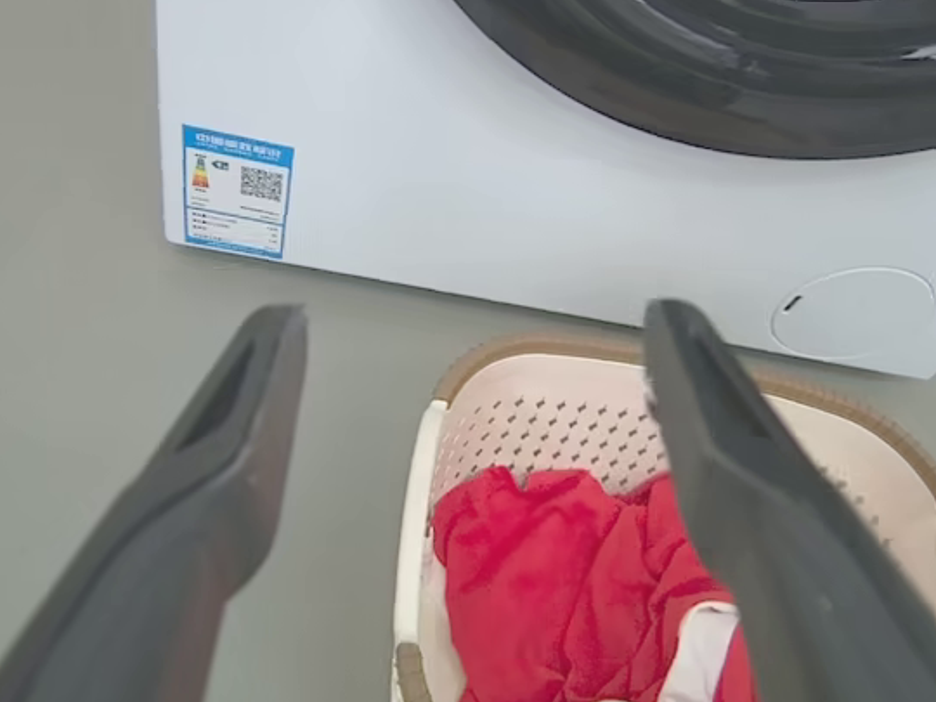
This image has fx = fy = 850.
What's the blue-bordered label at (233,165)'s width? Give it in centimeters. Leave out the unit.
7.7
